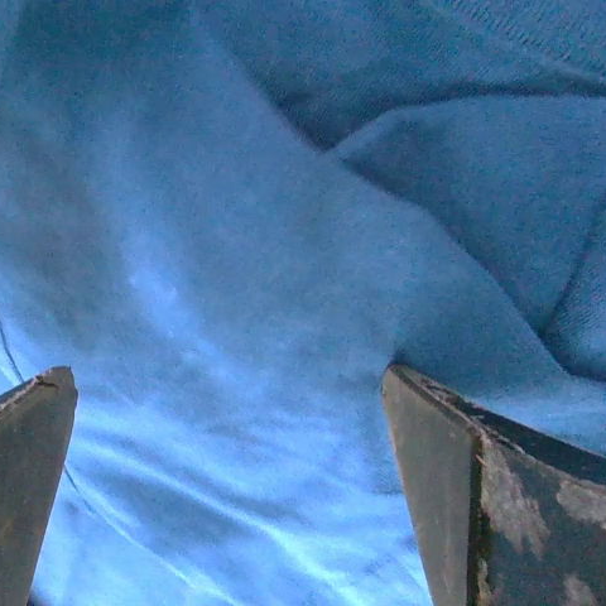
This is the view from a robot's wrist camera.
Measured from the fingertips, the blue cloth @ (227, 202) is 47 millimetres away.
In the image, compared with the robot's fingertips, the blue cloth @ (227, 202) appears higher.
